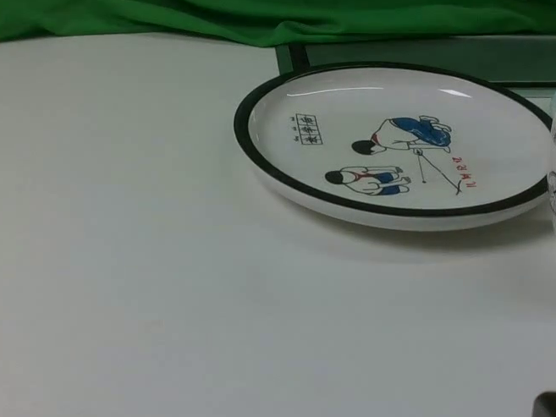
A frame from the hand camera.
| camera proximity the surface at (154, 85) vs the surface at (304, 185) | surface at (304, 185) |
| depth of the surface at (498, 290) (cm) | 35.0 |
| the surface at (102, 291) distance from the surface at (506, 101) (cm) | 27.4 |
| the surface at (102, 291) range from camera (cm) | 34.1 |
